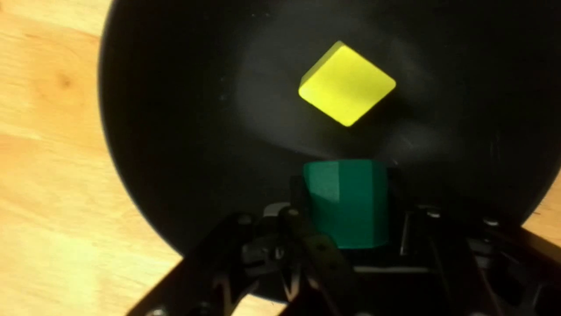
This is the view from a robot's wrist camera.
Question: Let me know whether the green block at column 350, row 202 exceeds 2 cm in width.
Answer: yes

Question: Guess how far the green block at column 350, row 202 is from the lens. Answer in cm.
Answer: 13.2 cm

